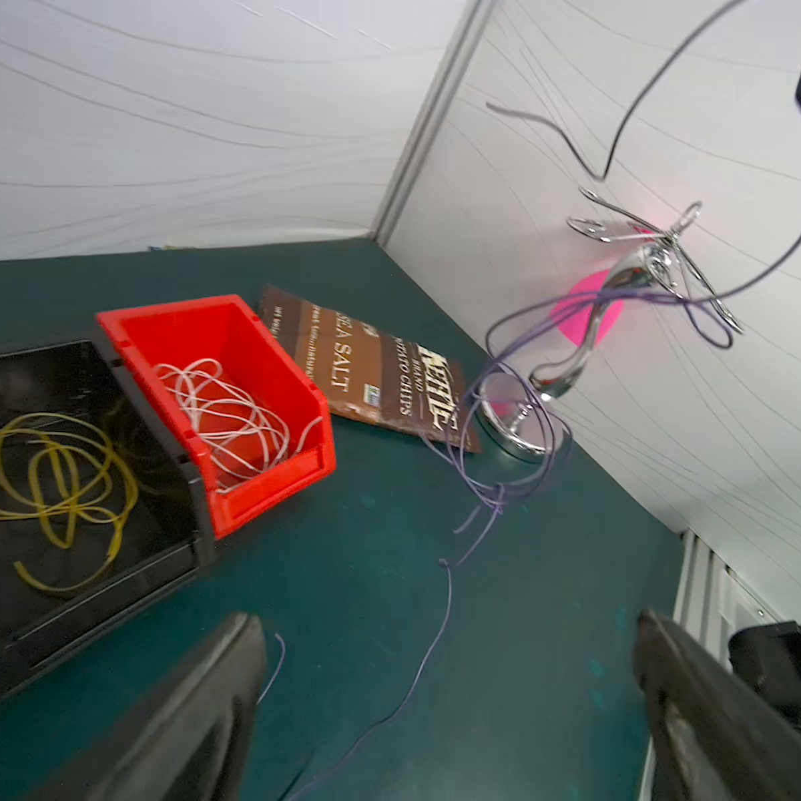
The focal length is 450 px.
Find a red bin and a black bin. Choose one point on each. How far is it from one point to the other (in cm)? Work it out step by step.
Red bin: pixel (272, 499), depth ≈ 36.3 cm
Black bin: pixel (92, 609), depth ≈ 25.8 cm
Difference in the image plane ≈ 7.2 cm
Depth difference = 36.3 - 25.8 = 10.5 cm
Total distance = √(difference in the image plane² + depth difference²) = √(7.2² + 10.5²) = 12.7 cm
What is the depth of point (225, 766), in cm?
8.3
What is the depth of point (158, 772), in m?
0.065
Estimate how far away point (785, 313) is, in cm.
57.5
